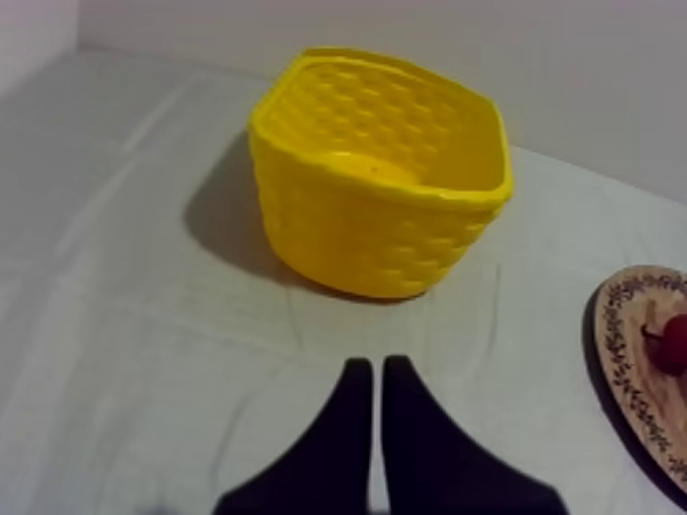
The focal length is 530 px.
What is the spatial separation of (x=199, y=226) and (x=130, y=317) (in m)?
0.112

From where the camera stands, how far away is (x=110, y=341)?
322mm

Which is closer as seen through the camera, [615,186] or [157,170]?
[157,170]

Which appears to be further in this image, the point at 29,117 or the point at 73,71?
the point at 73,71

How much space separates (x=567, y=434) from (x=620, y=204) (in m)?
0.414

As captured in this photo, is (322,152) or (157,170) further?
(322,152)

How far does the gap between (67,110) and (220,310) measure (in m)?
0.340

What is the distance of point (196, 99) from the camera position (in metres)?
0.590

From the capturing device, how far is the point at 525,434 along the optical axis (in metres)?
0.339

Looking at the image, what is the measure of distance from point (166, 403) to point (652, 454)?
340 millimetres

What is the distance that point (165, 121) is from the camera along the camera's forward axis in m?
0.542

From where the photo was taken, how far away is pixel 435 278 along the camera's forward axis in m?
0.397

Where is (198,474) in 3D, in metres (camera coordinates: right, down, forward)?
(-0.082, 0.120, 0.269)

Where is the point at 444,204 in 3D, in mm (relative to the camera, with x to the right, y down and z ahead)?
(63, -33, 325)

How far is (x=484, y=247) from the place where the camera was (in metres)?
0.498

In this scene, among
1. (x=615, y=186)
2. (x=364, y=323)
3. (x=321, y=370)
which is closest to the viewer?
(x=321, y=370)

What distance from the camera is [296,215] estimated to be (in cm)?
35.6

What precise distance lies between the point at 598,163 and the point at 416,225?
47.8 cm

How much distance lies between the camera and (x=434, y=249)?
0.361 m

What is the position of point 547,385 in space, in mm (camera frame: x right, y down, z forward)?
(156, 99, 378)

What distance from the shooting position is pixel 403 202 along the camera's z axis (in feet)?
1.062

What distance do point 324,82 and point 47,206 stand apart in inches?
11.14

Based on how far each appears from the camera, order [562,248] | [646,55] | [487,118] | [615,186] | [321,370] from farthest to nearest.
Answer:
[615,186], [646,55], [562,248], [487,118], [321,370]
